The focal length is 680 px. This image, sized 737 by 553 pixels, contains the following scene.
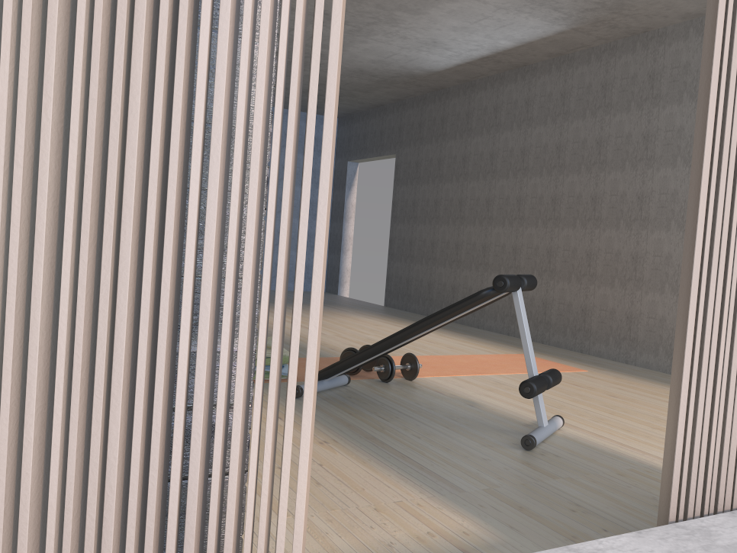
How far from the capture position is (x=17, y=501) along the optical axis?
94 centimetres

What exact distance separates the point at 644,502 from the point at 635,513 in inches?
5.5

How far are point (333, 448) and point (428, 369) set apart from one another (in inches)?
78.3

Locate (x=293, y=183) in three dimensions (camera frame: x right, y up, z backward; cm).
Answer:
(-12, 15, -109)

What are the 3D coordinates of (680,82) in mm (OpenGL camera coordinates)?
(2454, 1523, -5273)

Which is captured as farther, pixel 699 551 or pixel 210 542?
pixel 699 551

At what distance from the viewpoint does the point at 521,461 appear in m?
2.77

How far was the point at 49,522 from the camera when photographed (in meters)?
0.93

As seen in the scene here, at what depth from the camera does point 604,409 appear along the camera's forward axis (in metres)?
3.85

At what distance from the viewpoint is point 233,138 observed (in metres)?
1.52

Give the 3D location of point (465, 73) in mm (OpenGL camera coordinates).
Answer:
(1055, 2219, -7367)

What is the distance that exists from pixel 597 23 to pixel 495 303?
2924 mm

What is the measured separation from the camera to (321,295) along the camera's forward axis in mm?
1105

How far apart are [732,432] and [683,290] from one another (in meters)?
0.40

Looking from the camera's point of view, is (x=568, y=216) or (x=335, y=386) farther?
(x=568, y=216)

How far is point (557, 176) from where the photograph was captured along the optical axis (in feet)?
21.0

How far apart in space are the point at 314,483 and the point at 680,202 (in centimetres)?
410

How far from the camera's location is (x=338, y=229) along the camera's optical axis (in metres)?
10.5

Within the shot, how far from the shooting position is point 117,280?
3.12 ft

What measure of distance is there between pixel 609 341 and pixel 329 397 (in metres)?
3.14

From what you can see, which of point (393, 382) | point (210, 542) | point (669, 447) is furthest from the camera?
point (393, 382)

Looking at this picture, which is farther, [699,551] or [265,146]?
[699,551]

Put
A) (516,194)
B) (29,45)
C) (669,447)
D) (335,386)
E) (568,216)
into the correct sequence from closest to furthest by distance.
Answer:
1. (29,45)
2. (669,447)
3. (335,386)
4. (568,216)
5. (516,194)
